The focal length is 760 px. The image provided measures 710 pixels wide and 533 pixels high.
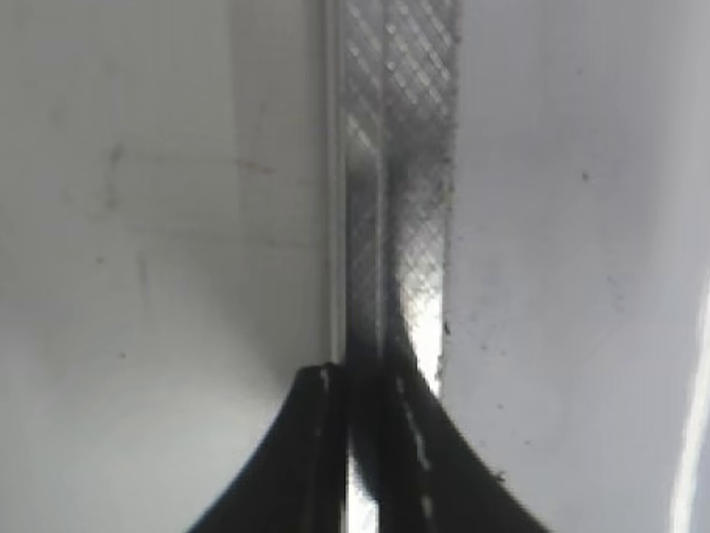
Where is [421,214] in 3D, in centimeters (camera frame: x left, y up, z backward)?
(-1.0, 0.8, -11.2)

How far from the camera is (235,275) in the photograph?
0.117 meters

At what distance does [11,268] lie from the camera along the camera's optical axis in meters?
0.111

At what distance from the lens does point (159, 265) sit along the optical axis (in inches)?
4.52

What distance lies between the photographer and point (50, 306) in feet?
0.375

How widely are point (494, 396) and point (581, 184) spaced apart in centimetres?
3.7

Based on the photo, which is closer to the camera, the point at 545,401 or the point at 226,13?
the point at 226,13

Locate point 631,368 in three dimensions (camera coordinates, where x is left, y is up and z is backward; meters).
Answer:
(-0.046, -0.017, -0.131)

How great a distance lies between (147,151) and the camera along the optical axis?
108 mm

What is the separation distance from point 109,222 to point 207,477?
47 mm

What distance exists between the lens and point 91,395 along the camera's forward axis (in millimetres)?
121

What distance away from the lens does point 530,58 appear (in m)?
0.106

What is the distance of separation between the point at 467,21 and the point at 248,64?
30mm

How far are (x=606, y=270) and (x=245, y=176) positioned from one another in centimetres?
5.9

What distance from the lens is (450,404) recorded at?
127 millimetres

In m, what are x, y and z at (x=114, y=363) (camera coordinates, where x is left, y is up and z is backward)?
(0.037, -0.015, -0.120)

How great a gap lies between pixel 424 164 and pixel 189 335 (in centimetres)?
4.5

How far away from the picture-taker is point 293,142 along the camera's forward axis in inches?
4.19

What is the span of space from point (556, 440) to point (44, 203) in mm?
91

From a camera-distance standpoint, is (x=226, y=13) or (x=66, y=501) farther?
(x=66, y=501)

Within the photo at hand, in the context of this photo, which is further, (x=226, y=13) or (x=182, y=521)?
(x=182, y=521)
